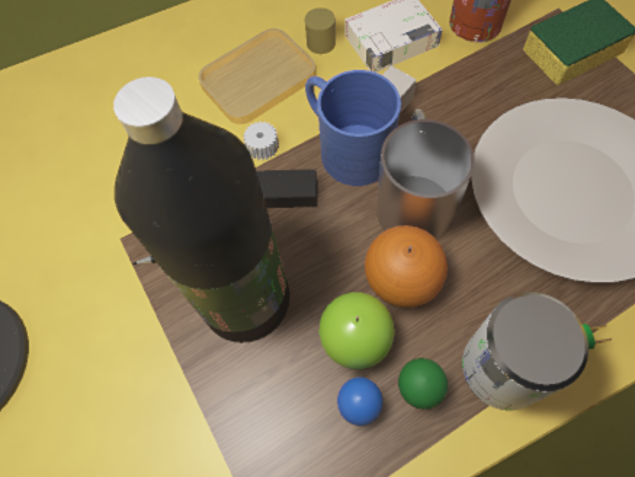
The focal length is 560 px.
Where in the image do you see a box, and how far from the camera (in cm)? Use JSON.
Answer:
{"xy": [393, 32], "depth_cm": 65.1}

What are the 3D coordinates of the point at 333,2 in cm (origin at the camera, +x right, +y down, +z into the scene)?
(2.1, -31.2, 71.7)

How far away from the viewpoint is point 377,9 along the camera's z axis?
0.67 meters

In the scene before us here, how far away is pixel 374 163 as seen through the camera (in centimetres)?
56.5

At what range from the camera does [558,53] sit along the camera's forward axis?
61.5 centimetres

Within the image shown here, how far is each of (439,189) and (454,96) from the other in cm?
13.0

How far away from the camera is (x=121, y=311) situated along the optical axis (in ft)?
1.83

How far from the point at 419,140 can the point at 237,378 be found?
11.15 inches

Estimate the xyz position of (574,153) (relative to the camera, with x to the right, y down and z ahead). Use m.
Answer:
(0.281, -0.093, 0.601)

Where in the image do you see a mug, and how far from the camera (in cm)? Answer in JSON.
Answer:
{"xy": [353, 114], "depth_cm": 61.0}

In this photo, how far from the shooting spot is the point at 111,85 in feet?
2.22

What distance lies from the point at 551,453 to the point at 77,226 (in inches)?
46.91

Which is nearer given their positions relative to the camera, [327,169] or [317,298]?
[317,298]

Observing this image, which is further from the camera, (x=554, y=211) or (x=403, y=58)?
(x=403, y=58)

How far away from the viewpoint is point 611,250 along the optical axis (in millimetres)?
549

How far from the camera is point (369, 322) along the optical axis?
47.8cm

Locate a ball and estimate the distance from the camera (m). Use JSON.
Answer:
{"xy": [359, 402], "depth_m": 0.473}

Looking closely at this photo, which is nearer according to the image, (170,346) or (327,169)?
(170,346)

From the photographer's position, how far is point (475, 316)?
53.8 centimetres

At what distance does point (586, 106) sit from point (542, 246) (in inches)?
7.11
